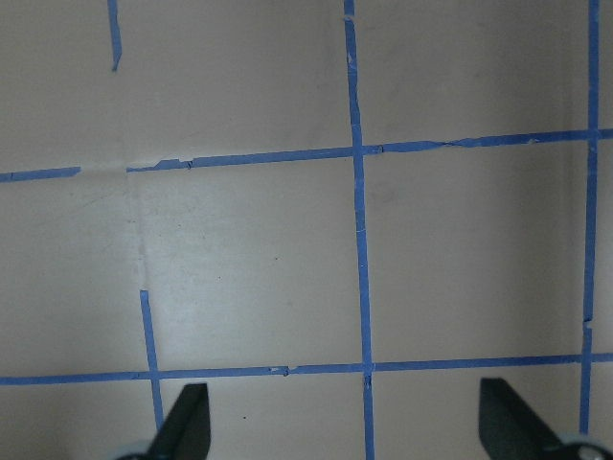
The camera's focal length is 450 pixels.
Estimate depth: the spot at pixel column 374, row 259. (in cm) 48.4cm
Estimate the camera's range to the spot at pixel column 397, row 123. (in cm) 46.2cm
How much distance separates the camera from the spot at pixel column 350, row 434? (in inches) 20.3in
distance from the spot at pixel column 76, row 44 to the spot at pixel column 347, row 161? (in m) 0.311m
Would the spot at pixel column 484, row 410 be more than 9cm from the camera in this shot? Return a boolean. true
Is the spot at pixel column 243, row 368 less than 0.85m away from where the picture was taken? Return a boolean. true
